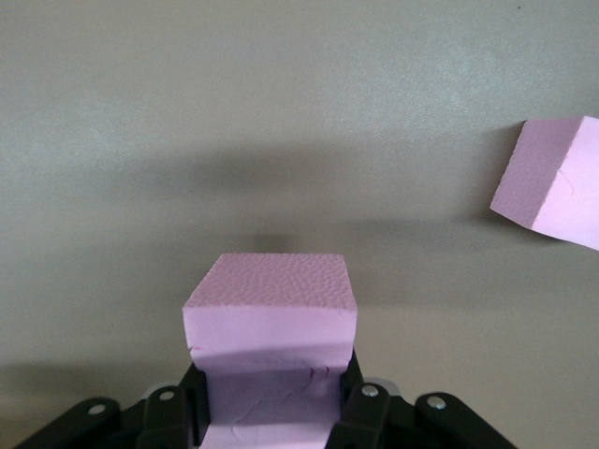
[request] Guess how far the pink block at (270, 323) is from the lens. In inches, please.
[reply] 4.7 inches from the camera.
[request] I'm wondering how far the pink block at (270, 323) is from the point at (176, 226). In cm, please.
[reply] I get 17.1 centimeters.
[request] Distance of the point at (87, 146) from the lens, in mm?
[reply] About 259 millimeters.
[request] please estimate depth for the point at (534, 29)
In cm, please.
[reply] I'd say 20.9 centimeters.
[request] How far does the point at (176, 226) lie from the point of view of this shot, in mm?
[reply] Somewhere near 266 millimeters.
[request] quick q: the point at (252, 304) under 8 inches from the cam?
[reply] Yes.
